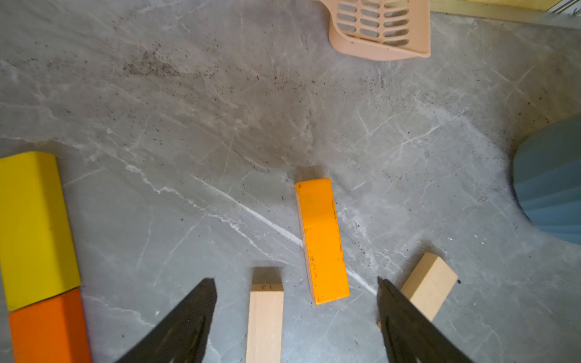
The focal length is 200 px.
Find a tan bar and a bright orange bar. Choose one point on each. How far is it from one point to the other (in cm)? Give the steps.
Tan bar: at (266, 323), depth ~ 14.5 cm
Bright orange bar: at (322, 241), depth ~ 16.0 cm
Difference in the image plane ~ 6.6 cm
Depth difference = 16.0 - 14.5 = 1.5 cm
Total distance = sqrt(difference in the image plane**2 + depth difference**2) = sqrt(6.6**2 + 1.5**2) = 6.8 cm
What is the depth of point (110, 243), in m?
0.149
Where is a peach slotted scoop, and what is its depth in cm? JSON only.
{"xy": [380, 28], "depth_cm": 19.7}
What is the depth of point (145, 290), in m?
0.149
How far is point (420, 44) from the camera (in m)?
0.195
